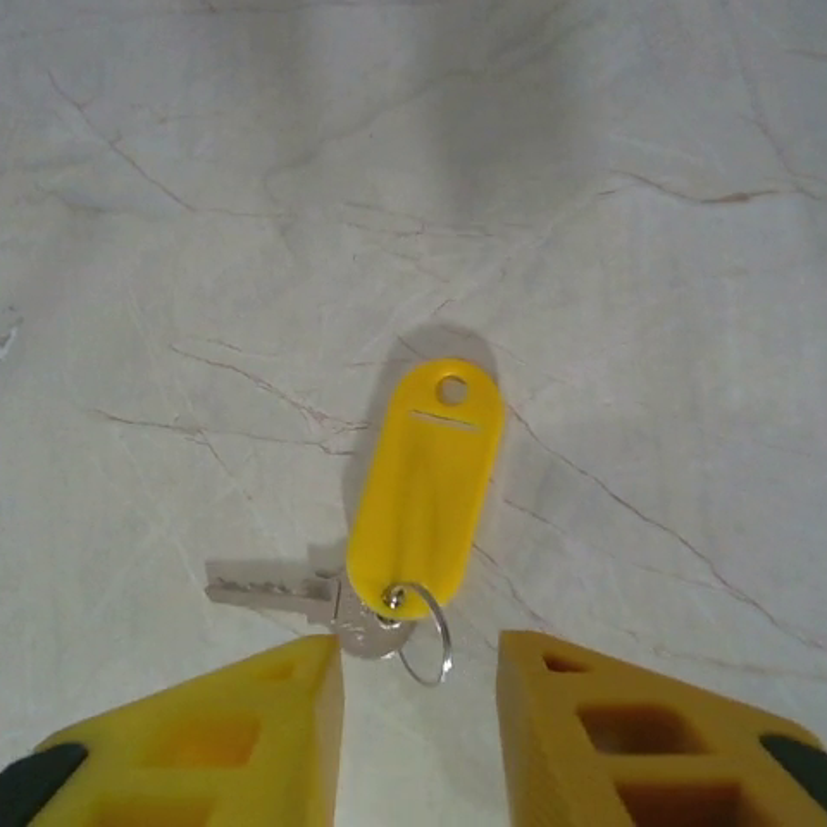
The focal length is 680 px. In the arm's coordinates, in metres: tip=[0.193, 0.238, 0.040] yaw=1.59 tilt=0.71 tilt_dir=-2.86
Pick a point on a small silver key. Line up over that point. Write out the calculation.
Small silver key: pixel (274, 588)
Going straight down, the gripper lands at: (454, 646)
Gap right in the image ≈ -0.035 m
Gap up in the image ≈ 0.011 m
Image right, in the arm's axes = (cos(yaw), sin(yaw)) = (cos(1.59), sin(1.59)) = (-0.019, 1.000)
Image up, in the arm's axes = (-sin(yaw), cos(yaw)) = (-1.000, -0.019)
Move = gap right × image right + gap up × image up = -0.035 × (-0.019, 1.000) + 0.011 × (-1.000, -0.019) = (-0.010, -0.035) m
Target = tip + move = (0.193, 0.238) + (-0.010, -0.035) = (0.183, 0.203) m
Length of the move = √((-0.010)² + (-0.035)²) = 0.036 m
Lined up before the move (within 0.02 m)? 0.036 ≥ 0.02, so no
